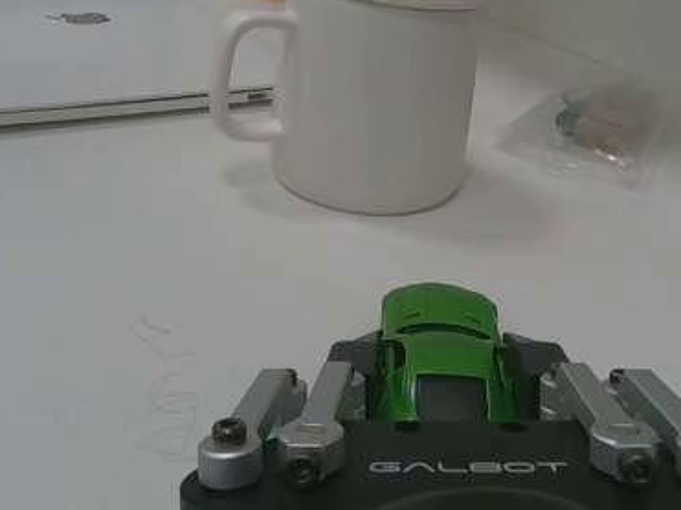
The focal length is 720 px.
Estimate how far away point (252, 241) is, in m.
0.283
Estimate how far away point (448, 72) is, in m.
0.298
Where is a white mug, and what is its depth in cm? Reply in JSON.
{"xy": [375, 83], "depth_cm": 28.9}
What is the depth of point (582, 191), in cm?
36.8
